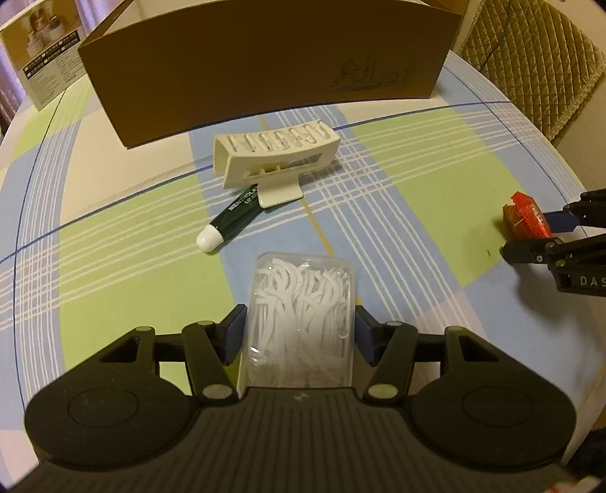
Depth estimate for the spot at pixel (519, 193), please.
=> Around 6.4 inches
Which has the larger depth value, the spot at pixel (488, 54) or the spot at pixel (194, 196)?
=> The spot at pixel (488, 54)
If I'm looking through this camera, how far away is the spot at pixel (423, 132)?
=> Around 9.8 inches
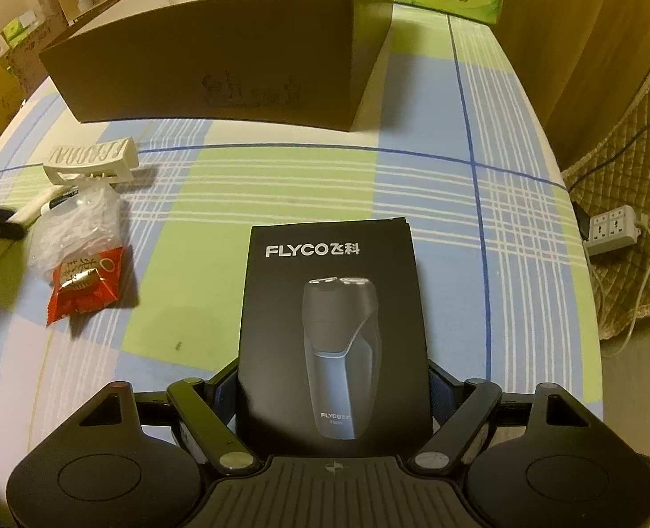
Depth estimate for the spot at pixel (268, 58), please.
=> Around 7.9 inches
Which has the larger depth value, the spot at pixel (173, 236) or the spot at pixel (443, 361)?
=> The spot at pixel (173, 236)
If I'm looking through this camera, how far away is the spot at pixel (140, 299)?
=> Around 7.7 inches
